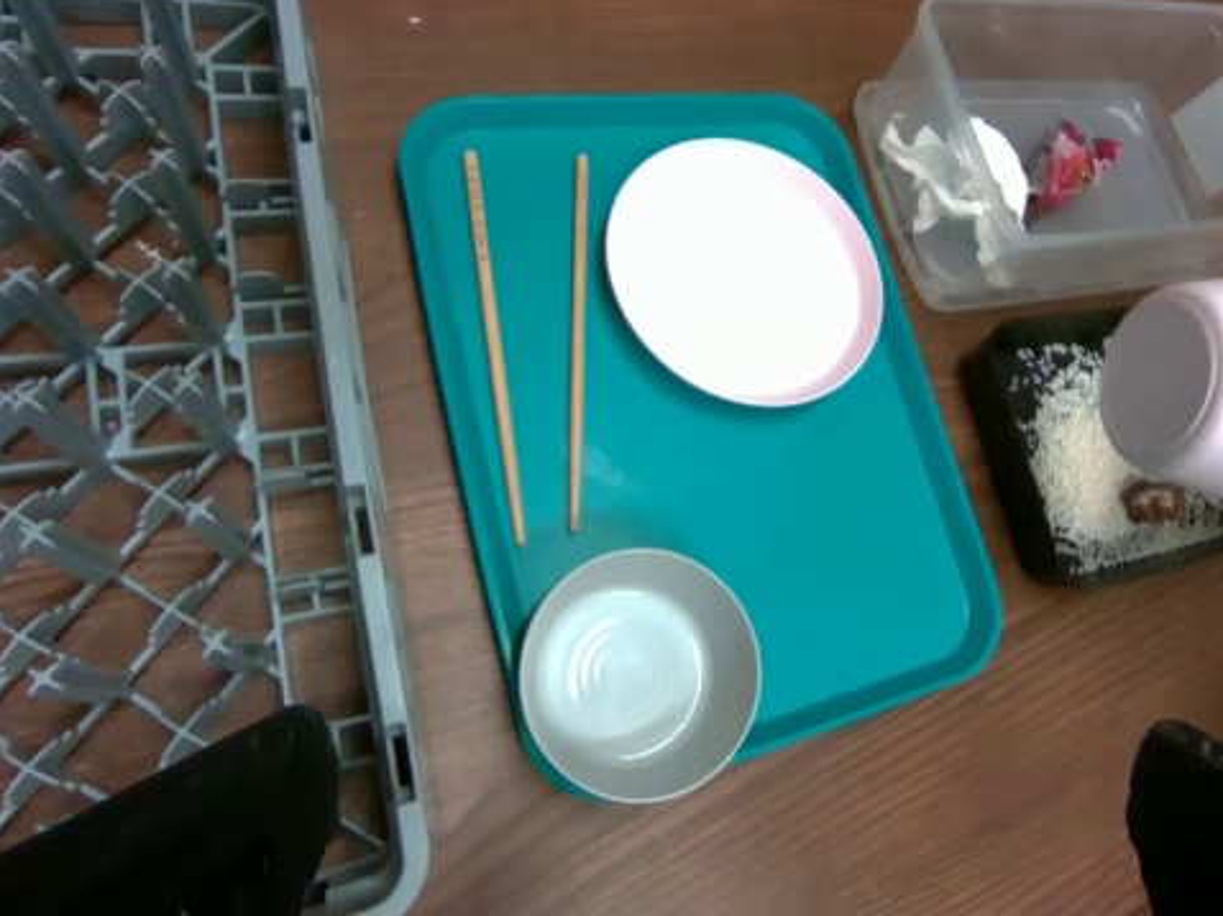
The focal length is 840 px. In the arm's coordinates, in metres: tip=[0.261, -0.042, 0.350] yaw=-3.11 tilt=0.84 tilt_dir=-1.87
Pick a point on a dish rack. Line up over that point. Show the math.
Dish rack: pixel (157, 600)
Going straight down, the gripper lands at: (484, 736)
Offset right in the image ≈ -0.146 m
Offset up in the image ≈ 0.055 m
Image right, in the arm's axes = (cos(yaw), sin(yaw)) = (cos(-3.11), sin(-3.11)) = (-1.000, -0.032)
Image up, in the arm's axes = (-sin(yaw), cos(yaw)) = (0.032, -1.000)
Move = offset right · image right + offset up · image up = -0.146 · (-1.000, -0.032) + 0.055 · (0.032, -1.000) = (0.148, -0.050) m
Target = tip + move = (0.261, -0.042) + (0.148, -0.050) = (0.409, -0.092) m
Distance to move = √(0.148² + (-0.050)²) = 0.156 m
Lined up before the move (within 0.02 m)? 0.156 ≥ 0.02, so no
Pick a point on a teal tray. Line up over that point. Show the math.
Teal tray: pixel (804, 495)
Going straight down, the gripper lands at: (484, 736)
Offset right in the image ≈ 0.176 m
Offset up in the image ≈ 0.145 m
Image right, in the arm's axes = (cos(yaw), sin(yaw)) = (cos(-3.11), sin(-3.11)) = (-1.000, -0.032)
Image up, in the arm's axes = (-sin(yaw), cos(yaw)) = (0.032, -1.000)
Move = offset right · image right + offset up · image up = 0.176 · (-1.000, -0.032) + 0.145 · (0.032, -1.000) = (-0.171, -0.151) m
Target = tip + move = (0.261, -0.042) + (-0.171, -0.151) = (0.090, -0.193) m
Distance to move = √((-0.171)² + (-0.151)²) = 0.228 m
Lined up before the move (within 0.02 m)? 0.228 ≥ 0.02, so no
